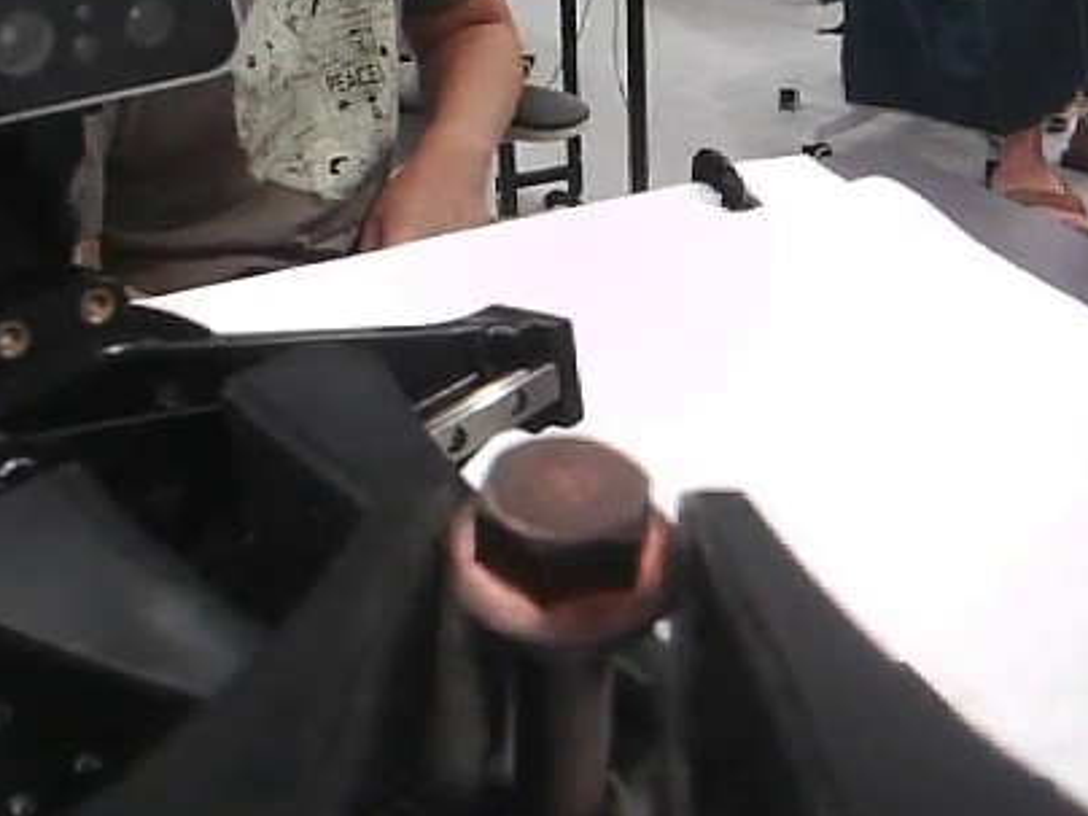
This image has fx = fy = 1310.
(1) Looking at the picture, what's the actual width of the bolt seen at [564, 502] (cm)?
Solution: The physical width of the bolt seen at [564, 502] comes out to 1.4 centimeters.
